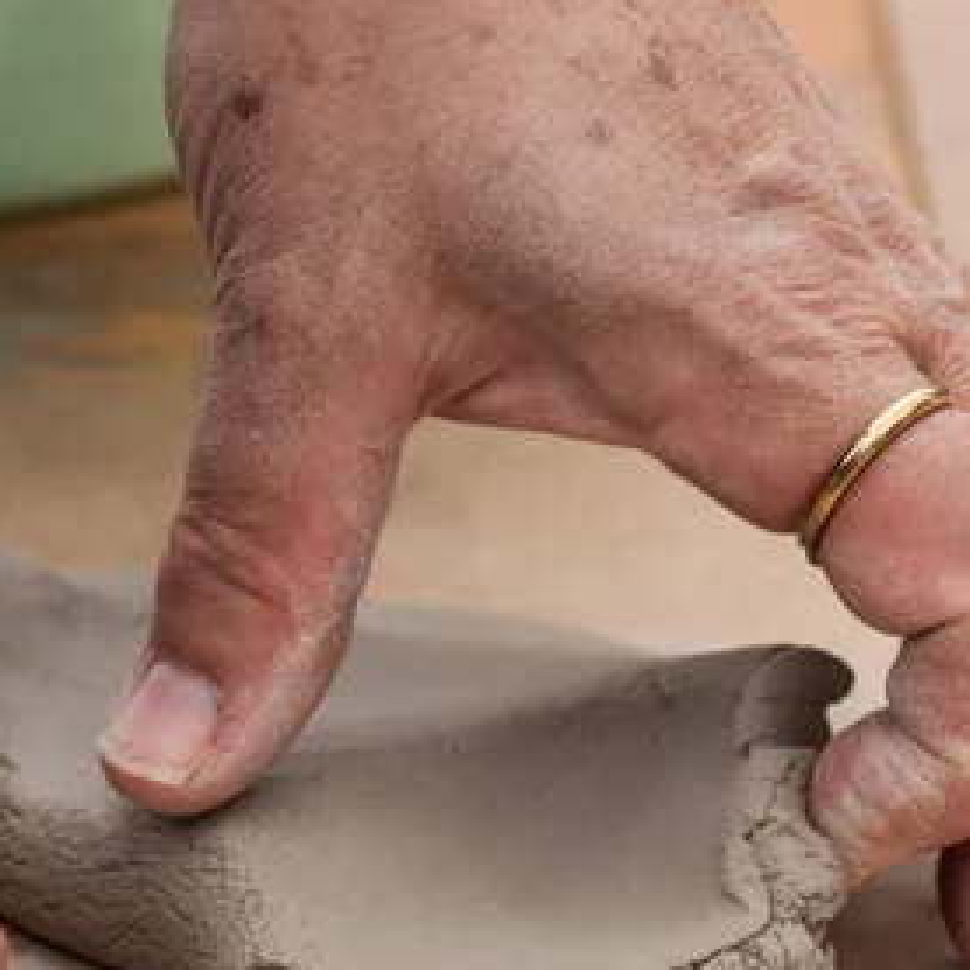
Find the distance between the gold ring at (866, 456) and the camera.
=> I'd say 17.7 inches.
how long the gold ring at (866, 456) is?
=> Probably 0.8 inches.
What's the straight distance from the gold ring at (866, 456) over to the wet clay at (393, 849)?
=> I get 2.6 inches.
